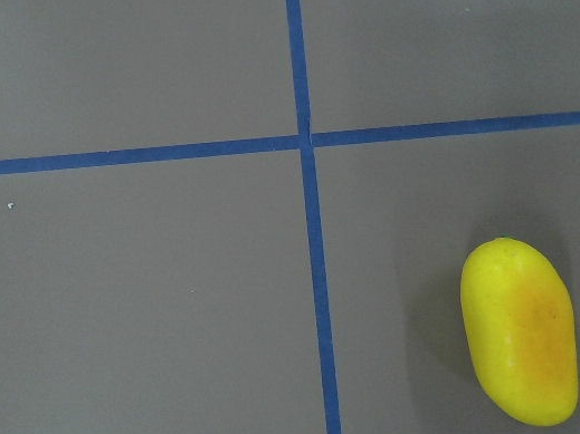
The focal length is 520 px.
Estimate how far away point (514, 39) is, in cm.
37.3
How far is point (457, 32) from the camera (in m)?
0.373
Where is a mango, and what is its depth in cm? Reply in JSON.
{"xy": [519, 321], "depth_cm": 31.4}
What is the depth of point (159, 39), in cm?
37.0
